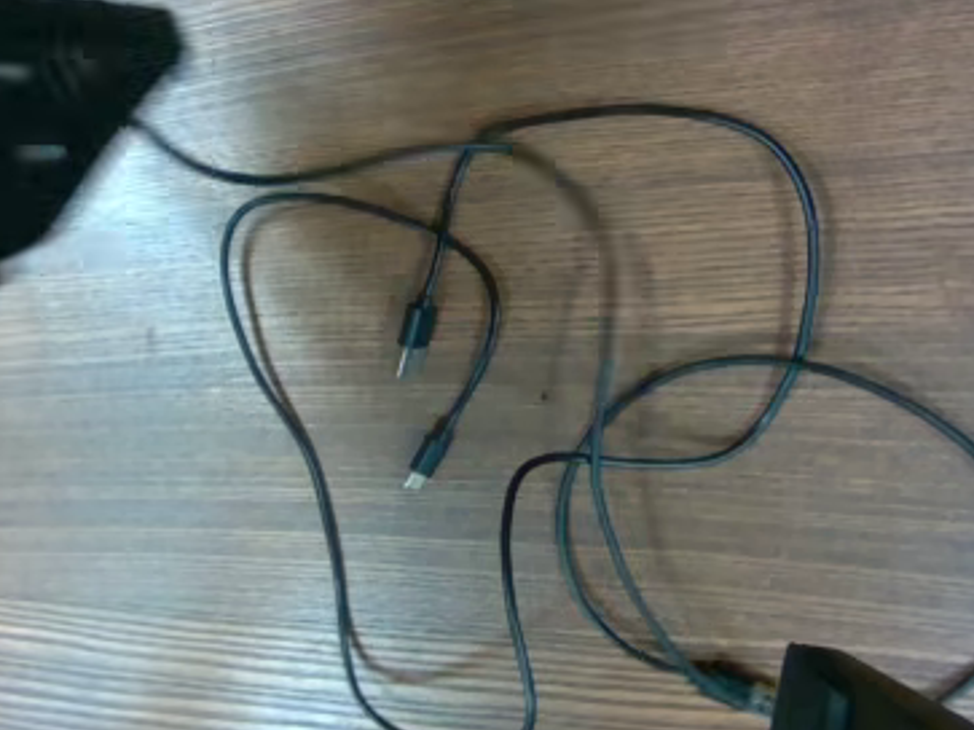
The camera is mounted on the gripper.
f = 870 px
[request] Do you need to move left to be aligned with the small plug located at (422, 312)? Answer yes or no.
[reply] No.
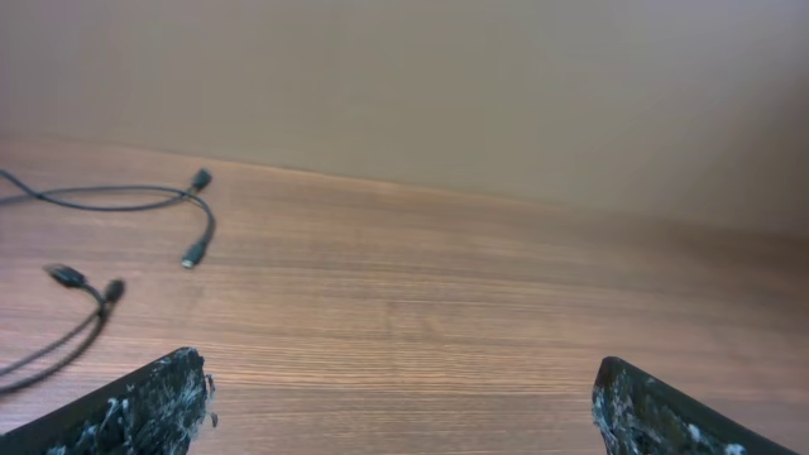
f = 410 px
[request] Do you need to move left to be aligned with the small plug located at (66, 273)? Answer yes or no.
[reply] Yes.
